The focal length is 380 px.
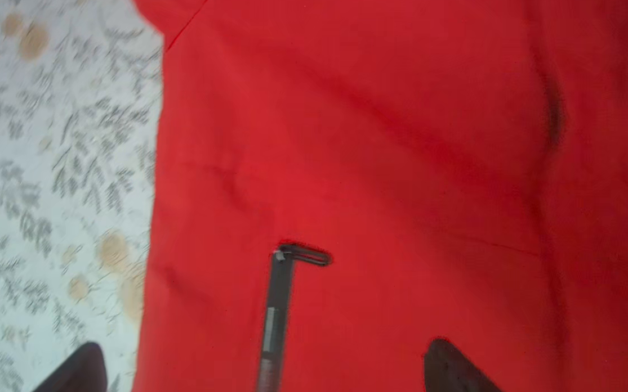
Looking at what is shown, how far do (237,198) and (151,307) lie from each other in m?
0.092

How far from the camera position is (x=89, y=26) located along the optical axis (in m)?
0.319

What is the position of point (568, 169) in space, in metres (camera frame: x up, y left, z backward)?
(0.015, -0.131, -0.219)

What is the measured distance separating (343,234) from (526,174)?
0.339 ft

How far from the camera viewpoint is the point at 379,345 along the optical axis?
0.767ft

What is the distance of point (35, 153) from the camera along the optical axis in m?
0.307

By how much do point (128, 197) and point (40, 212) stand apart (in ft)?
0.287

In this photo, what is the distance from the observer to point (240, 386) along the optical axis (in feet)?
0.805

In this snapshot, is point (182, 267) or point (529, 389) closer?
point (529, 389)

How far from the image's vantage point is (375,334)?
0.235 meters

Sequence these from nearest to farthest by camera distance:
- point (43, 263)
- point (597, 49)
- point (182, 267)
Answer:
1. point (597, 49)
2. point (182, 267)
3. point (43, 263)

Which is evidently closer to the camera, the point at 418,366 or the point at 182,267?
the point at 418,366

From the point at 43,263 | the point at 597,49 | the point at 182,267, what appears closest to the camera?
the point at 597,49

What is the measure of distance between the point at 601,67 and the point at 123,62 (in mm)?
334

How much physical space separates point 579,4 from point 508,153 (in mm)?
82

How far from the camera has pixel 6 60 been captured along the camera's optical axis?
1.080ft

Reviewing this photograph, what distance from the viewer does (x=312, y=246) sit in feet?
0.801

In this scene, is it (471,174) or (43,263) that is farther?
(43,263)

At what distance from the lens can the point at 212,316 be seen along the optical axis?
0.249 metres

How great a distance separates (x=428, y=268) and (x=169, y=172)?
0.587 ft

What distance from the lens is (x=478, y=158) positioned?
0.748ft

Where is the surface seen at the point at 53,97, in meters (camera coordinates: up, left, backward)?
(0.085, 0.241, -0.313)

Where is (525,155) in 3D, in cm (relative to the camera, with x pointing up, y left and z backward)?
(2.2, -11.3, -22.3)
